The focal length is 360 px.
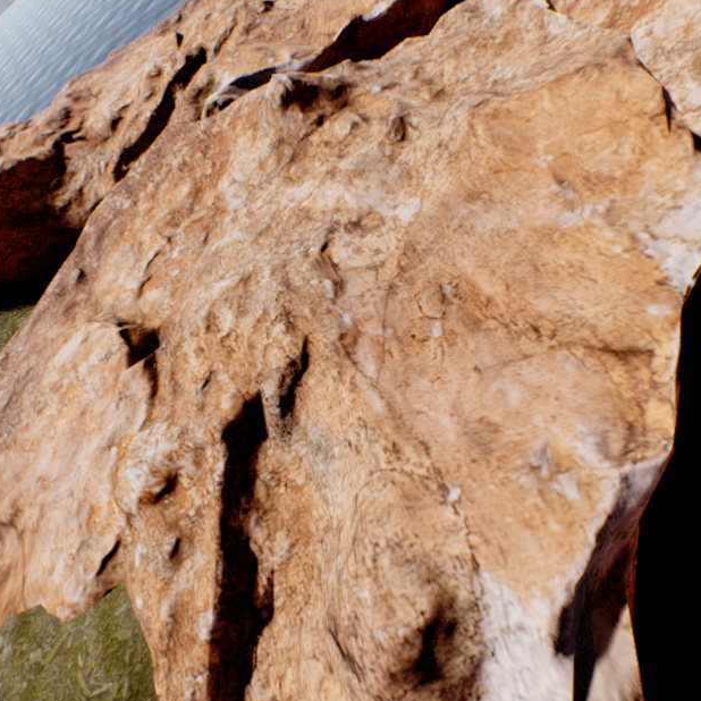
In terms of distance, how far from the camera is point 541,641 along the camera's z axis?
816 cm

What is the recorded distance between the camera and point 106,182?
1399 inches

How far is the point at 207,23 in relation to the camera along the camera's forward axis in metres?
38.6

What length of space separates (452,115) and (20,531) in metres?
28.4

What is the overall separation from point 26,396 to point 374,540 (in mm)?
22091

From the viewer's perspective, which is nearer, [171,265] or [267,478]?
[267,478]

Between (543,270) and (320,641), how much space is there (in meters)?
14.6

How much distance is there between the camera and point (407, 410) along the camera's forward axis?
1170 cm

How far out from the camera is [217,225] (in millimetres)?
23382

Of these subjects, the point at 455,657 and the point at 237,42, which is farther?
the point at 237,42

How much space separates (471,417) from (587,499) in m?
3.46

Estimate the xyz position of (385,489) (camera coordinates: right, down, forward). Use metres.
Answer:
(1.00, 4.04, 10.52)

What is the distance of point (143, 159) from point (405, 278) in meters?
25.3

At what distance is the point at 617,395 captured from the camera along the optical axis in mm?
10695

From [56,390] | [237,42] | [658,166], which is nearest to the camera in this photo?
[658,166]

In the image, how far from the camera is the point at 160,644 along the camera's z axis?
12.7 meters

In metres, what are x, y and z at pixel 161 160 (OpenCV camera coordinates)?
(-14.29, -14.36, 27.50)

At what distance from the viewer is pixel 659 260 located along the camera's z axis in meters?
11.7

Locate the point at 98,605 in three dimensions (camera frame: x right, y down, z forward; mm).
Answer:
(-10145, 10235, 14423)

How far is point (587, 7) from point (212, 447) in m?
35.7

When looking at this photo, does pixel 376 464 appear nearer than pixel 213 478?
Yes

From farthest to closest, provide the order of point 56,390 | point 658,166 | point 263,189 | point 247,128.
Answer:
point 247,128 > point 263,189 > point 56,390 > point 658,166

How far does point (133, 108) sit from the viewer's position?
38.3 m
